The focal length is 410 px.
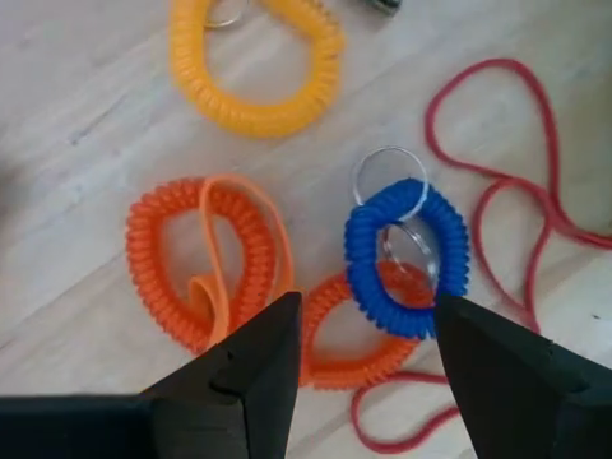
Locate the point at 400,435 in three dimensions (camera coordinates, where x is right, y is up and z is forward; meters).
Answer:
(0.037, -0.080, 0.157)

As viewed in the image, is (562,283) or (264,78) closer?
(264,78)

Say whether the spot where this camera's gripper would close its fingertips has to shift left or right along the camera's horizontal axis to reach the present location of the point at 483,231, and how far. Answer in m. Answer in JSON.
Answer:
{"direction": "right", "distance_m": 0.047}

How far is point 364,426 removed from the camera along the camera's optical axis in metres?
0.15

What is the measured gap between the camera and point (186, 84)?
12.1 centimetres

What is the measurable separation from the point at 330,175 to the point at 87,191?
2.97 inches

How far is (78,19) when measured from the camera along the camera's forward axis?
12.2 cm

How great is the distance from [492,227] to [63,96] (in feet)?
0.47

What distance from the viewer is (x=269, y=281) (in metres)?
0.13

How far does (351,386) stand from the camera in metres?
0.15

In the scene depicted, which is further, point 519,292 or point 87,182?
point 519,292

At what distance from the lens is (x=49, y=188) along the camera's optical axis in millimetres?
128

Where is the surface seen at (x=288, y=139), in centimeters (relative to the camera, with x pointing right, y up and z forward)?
(-0.5, 2.9, 13.4)

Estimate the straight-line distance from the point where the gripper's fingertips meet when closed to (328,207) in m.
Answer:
0.04

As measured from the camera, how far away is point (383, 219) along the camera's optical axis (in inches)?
5.10

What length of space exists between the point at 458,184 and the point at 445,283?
0.04 m

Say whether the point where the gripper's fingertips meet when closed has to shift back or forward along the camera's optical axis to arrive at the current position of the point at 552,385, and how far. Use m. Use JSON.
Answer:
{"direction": "back", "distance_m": 0.051}

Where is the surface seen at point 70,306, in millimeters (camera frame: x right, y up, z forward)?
(-75, -25, 135)

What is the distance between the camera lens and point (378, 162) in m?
0.14

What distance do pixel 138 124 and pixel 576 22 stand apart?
0.15 m

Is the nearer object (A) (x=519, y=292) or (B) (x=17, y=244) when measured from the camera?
(B) (x=17, y=244)

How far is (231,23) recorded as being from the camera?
12.4 centimetres

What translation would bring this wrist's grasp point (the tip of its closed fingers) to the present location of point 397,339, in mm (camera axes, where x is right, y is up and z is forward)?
(15, -19, 36)

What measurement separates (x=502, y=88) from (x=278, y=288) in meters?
0.10

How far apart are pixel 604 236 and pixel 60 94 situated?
7.53 inches
